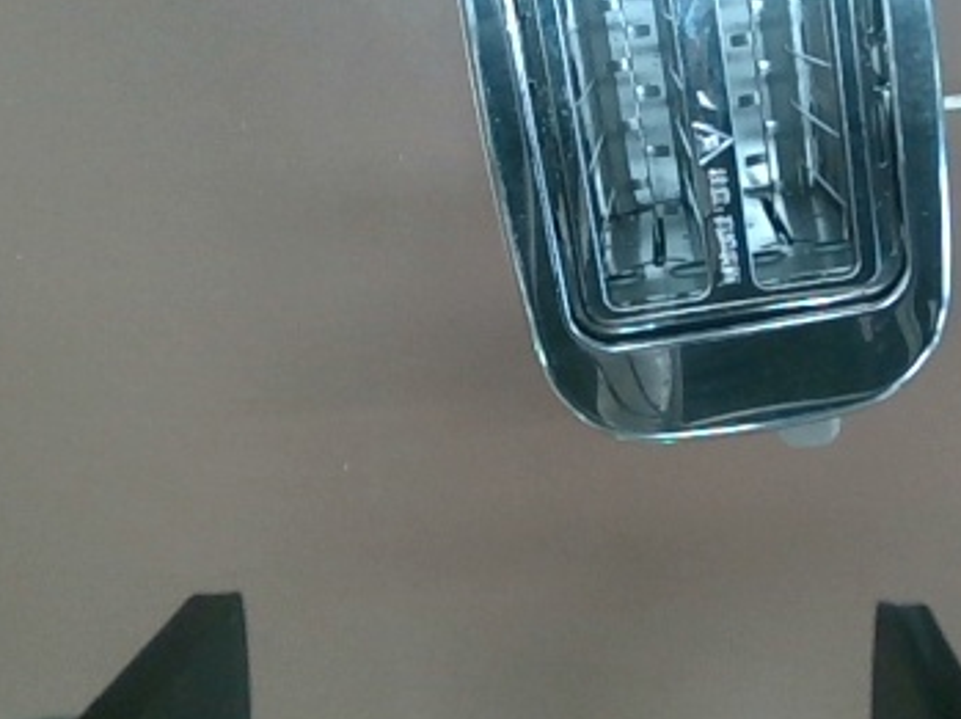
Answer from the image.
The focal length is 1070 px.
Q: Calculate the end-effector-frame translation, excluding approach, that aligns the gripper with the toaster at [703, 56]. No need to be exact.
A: Right: 34 millimeters, up: 98 millimeters
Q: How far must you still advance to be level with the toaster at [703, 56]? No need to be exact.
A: 208 millimeters
